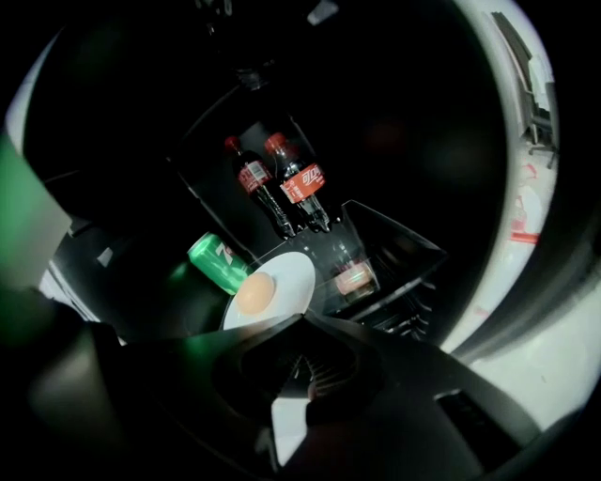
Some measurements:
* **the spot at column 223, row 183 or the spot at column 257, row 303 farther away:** The spot at column 223, row 183.
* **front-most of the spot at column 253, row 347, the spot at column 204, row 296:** The spot at column 253, row 347.
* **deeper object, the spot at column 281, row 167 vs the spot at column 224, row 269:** The spot at column 224, row 269.
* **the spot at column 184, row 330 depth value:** 0.153 m.
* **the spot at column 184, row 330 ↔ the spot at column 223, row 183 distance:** 0.278 m.
